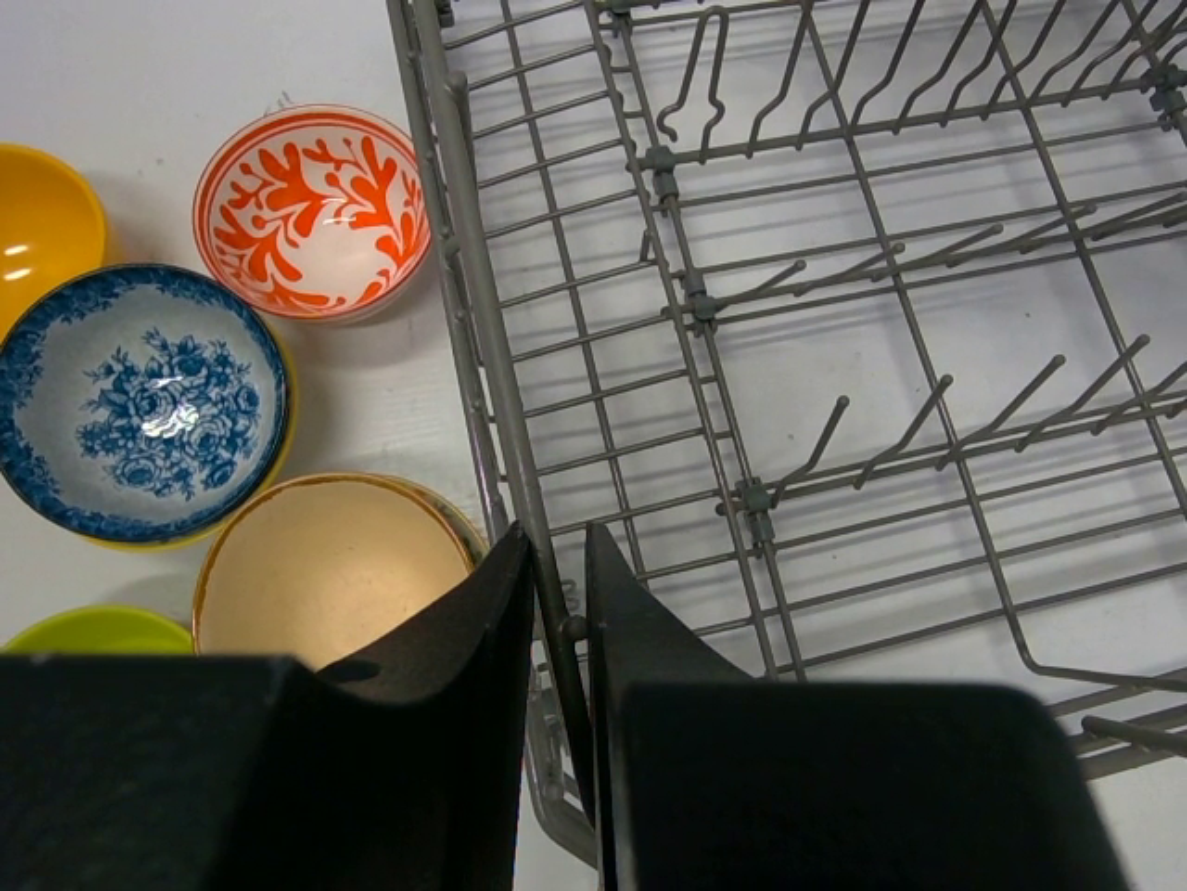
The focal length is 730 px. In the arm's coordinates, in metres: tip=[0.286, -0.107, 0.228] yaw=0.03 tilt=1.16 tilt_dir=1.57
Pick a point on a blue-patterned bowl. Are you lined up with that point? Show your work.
Blue-patterned bowl: at (145, 381)
Going straight down, the gripper lands at: (545, 605)
Offset right in the picture ≈ -0.194 m
Offset up in the picture ≈ 0.099 m
Picture right, in the arm's axes = (cos(yaw), sin(yaw)) = (cos(0.03), sin(0.03)) = (1.000, 0.030)
Picture up, in the arm's axes = (-sin(yaw), cos(yaw)) = (-0.030, 1.000)
Move = offset right × picture right + offset up × picture up = -0.194 × (1.000, 0.030) + 0.099 × (-0.030, 1.000) = (-0.197, 0.093) m
New position = tip + move = (0.286, -0.107) + (-0.197, 0.093) = (0.089, -0.014) m
Length of the move = √((-0.197)² + 0.093²) = 0.218 m
Lined up (within 0.02 m)? 0.218 ≥ 0.02, so no
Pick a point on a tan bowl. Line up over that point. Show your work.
Tan bowl: at (331, 557)
Going straight down, the gripper lands at: (545, 605)
Offset right in the picture ≈ -0.095 m
Offset up in the picture ≈ 0.016 m
Picture right, in the arm's axes = (cos(yaw), sin(yaw)) = (cos(0.03), sin(0.03)) = (1.000, 0.030)
Picture up, in the arm's axes = (-sin(yaw), cos(yaw)) = (-0.030, 1.000)
Move = offset right × picture right + offset up × picture up = -0.095 × (1.000, 0.030) + 0.016 × (-0.030, 1.000) = (-0.095, 0.013) m
New position = tip + move = (0.286, -0.107) + (-0.095, 0.013) = (0.191, -0.094) m
Length of the move = √((-0.095)² + 0.013²) = 0.096 m
Already lined up (within 0.02 m)? 0.096 ≥ 0.02, so no
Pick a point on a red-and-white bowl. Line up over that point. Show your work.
Red-and-white bowl: at (310, 221)
Going straight down, the gripper lands at: (545, 605)
Offset right in the picture ≈ -0.131 m
Offset up in the picture ≈ 0.197 m
Picture right, in the arm's axes = (cos(yaw), sin(yaw)) = (cos(0.03), sin(0.03)) = (1.000, 0.030)
Picture up, in the arm's axes = (-sin(yaw), cos(yaw)) = (-0.030, 1.000)
Move = offset right × picture right + offset up × picture up = -0.131 × (1.000, 0.030) + 0.197 × (-0.030, 1.000) = (-0.137, 0.193) m
New position = tip + move = (0.286, -0.107) + (-0.137, 0.193) = (0.149, 0.086) m
Length of the move = √((-0.137)² + 0.193²) = 0.237 m
Already lined up (within 0.02 m)? 0.237 ≥ 0.02, so no
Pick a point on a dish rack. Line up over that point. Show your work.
Dish rack: at (809, 314)
Going straight down, the gripper lands at: (545, 605)
Offset right in the picture ≈ 0.142 m
Offset up in the picture ≈ 0.160 m
Picture right, in the arm's axes = (cos(yaw), sin(yaw)) = (cos(0.03), sin(0.03)) = (1.000, 0.030)
Picture up, in the arm's axes = (-sin(yaw), cos(yaw)) = (-0.030, 1.000)
Move = offset right × picture right + offset up × picture up = 0.142 × (1.000, 0.030) + 0.160 × (-0.030, 1.000) = (0.137, 0.164) m
New position = tip + move = (0.286, -0.107) + (0.137, 0.164) = (0.423, 0.057) m
Length of the move = √(0.137² + 0.164²) = 0.214 m
Already lined up (within 0.02 m)? 0.214 ≥ 0.02, so no
